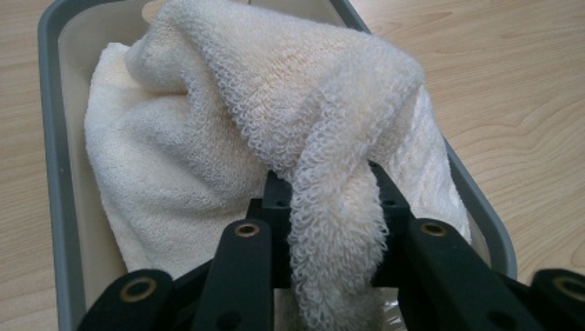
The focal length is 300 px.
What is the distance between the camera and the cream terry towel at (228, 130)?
Roughly 112 mm
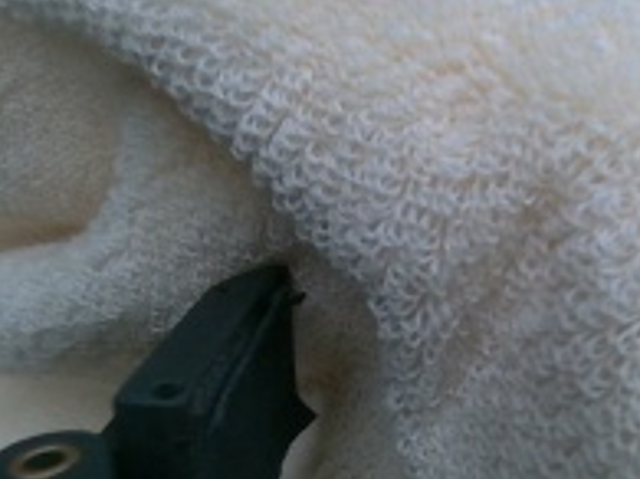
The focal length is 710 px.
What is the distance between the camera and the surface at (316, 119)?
Roughly 75 mm
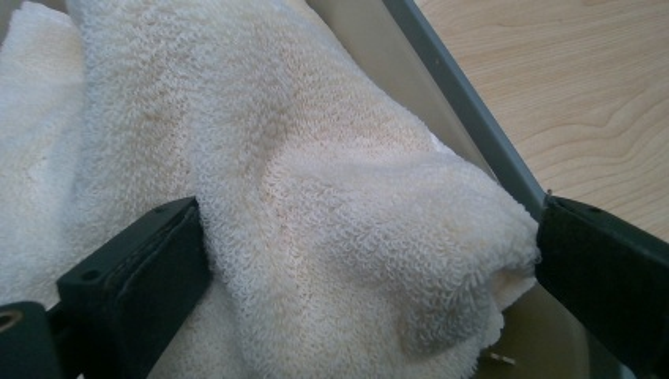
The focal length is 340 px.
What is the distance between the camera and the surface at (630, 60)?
Roughly 273 mm
